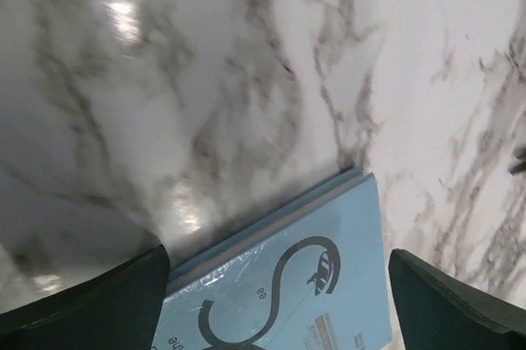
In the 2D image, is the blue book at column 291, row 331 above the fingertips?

no

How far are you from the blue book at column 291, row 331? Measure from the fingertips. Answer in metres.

0.063 metres

